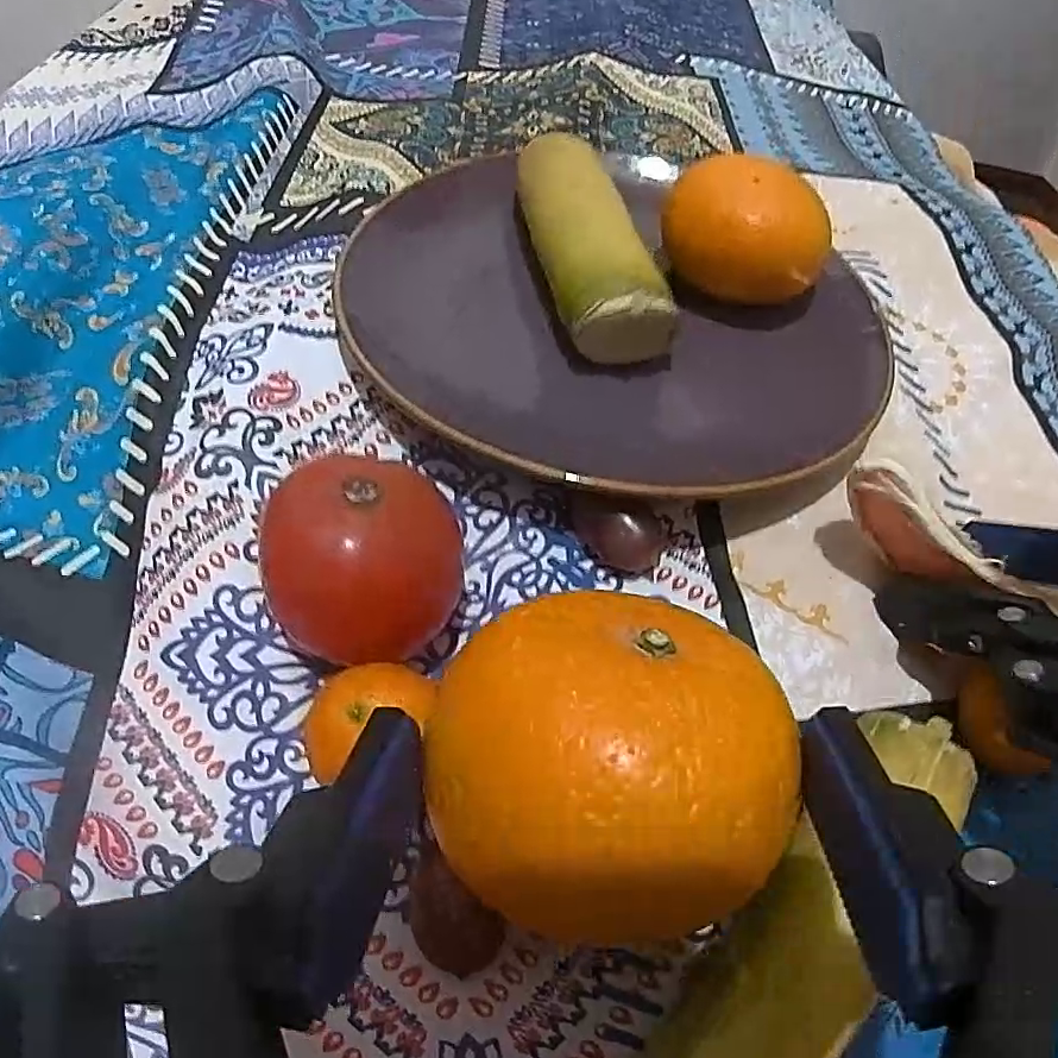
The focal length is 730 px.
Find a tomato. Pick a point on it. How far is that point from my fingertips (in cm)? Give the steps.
Where the fingertips would meet: pixel (615, 722), depth ~ 13.1 cm
Tomato: pixel (359, 541), depth ~ 14.5 cm
Ahead = object depth - fingertip depth = 14.5 - 13.1 = 1.4 cm
Right of the fingertips ~ -5.3 cm
Down from the fingertips ~ -3.3 cm
Straight-line distance = sqrt(ahead**2 + right**2 + down**2) = sqrt(1.4**2 + (-5.3)**2 + (-3.3)**2) = 6.4 cm
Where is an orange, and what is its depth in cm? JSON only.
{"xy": [610, 772], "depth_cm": 9.6}
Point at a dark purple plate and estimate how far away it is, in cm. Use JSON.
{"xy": [762, 396], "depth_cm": 23.7}
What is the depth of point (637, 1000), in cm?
13.4
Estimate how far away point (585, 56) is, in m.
0.376
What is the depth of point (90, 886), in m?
0.111
